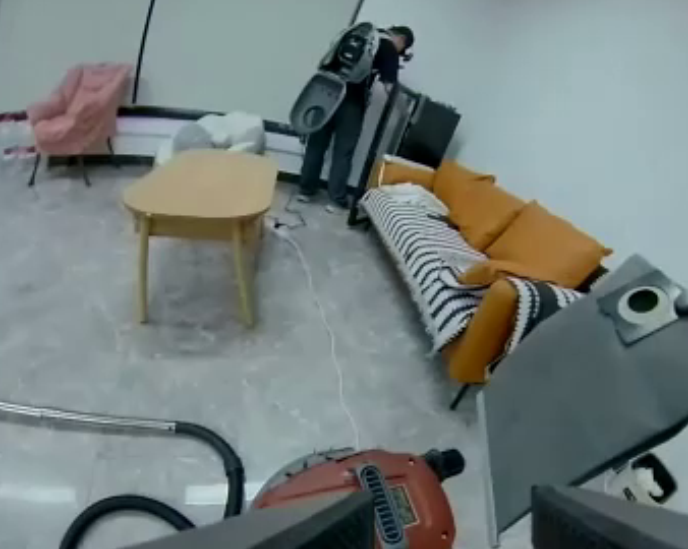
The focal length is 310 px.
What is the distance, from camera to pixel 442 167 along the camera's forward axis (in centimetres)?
211.9

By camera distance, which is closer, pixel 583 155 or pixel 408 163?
pixel 583 155

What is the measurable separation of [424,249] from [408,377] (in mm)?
569

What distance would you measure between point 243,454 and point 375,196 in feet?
5.586

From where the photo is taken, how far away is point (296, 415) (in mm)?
936

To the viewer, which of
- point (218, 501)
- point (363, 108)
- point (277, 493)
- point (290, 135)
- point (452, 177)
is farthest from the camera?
point (290, 135)

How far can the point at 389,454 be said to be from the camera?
417 mm

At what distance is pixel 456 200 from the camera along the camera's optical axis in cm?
184.1

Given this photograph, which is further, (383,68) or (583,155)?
(383,68)

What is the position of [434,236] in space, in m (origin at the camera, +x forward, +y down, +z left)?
(1.469, -0.192, -0.426)

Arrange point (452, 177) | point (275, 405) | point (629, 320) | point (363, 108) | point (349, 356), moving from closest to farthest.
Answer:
1. point (629, 320)
2. point (275, 405)
3. point (349, 356)
4. point (452, 177)
5. point (363, 108)

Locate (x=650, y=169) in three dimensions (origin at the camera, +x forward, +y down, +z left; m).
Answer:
(0.909, -0.549, -1.241)

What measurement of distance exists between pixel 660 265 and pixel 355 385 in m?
1.319

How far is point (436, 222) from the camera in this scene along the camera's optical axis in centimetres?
170.5

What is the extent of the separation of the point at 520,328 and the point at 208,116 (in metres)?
2.954

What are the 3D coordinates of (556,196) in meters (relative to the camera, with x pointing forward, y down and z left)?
(1.423, -0.485, -1.105)

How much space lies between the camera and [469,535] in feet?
2.010

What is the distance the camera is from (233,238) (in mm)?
1122

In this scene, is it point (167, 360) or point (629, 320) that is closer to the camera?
point (629, 320)

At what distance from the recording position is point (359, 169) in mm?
2763

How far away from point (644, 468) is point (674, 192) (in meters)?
1.136

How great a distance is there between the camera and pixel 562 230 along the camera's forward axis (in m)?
1.112

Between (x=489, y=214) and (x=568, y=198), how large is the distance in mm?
440
